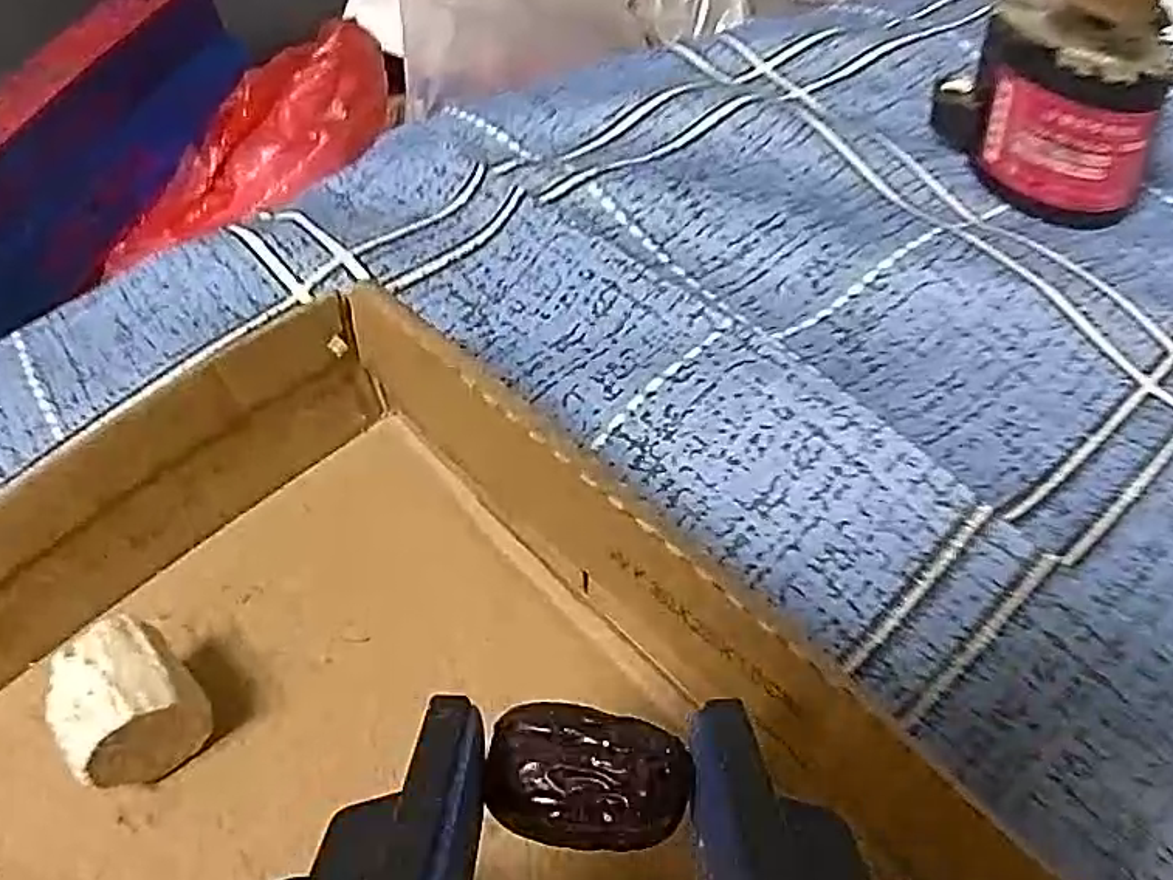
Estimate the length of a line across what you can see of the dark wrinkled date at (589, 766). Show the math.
True size ≈ 1.8 cm
Opposite edges: (576, 849), (599, 711)
Size in the image = √((599 − 576)² + (849 − 711)²) = 140 px
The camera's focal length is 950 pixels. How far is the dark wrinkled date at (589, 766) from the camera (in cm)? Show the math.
Distance from the camera = focal length × true size / size in the image = 950 × 1.8 / 140 = 12.2 cm
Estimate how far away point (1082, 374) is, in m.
0.209
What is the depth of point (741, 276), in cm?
23.2
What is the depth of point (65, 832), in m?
0.157
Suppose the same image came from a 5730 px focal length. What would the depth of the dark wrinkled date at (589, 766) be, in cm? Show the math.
Distance from the camera = focal length × true size / size in the image = 5730 × 1.8 / 140 = 73.7 cm
